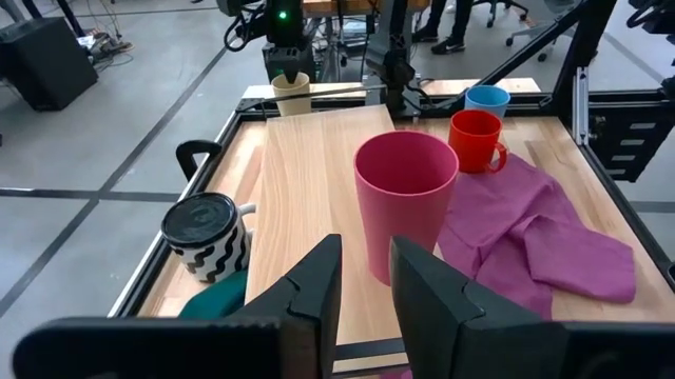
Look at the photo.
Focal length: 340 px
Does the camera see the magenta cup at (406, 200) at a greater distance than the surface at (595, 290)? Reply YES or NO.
NO
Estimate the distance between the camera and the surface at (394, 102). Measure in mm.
around 760 mm
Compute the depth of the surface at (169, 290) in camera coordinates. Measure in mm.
around 503 mm
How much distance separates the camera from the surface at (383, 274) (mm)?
around 306 mm
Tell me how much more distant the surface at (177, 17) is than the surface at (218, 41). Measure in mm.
around 756 mm
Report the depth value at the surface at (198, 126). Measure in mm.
around 2492 mm
